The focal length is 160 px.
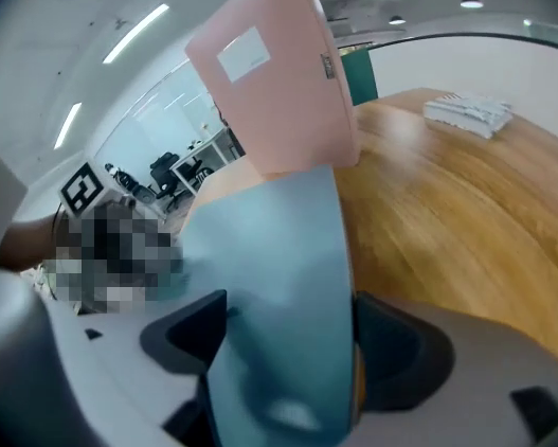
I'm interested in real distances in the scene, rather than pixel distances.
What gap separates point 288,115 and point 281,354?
0.292 meters

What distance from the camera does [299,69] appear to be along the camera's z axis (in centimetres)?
16.0

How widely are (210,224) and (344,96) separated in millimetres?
239

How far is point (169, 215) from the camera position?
2980 mm

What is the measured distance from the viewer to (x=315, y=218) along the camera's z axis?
0.114 meters

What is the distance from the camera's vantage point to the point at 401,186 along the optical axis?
0.588 feet

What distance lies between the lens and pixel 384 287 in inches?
4.87

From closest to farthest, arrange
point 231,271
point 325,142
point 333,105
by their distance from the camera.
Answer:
point 231,271 < point 333,105 < point 325,142

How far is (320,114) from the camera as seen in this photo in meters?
0.206

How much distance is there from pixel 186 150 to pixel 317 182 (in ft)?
13.410

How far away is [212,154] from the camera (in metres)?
3.125

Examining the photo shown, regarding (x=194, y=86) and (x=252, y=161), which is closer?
(x=252, y=161)

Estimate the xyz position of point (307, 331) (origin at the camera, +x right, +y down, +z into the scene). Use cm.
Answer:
(1.4, 5.7, 7.5)

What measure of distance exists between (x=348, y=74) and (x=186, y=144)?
11.571 ft

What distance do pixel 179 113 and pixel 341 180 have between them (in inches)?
156.03

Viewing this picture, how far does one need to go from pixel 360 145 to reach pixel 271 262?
0.304m

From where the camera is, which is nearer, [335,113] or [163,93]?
[335,113]

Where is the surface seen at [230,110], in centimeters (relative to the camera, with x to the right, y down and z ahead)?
(-9.8, -21.9, 26.4)

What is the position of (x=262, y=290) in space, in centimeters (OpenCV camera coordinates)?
(-1.1, 4.4, 10.0)

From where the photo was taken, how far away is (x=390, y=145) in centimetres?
24.2

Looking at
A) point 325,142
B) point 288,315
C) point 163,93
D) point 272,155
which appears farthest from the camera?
point 163,93

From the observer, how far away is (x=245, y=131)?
0.294 meters

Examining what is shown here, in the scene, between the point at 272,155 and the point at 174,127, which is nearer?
the point at 272,155
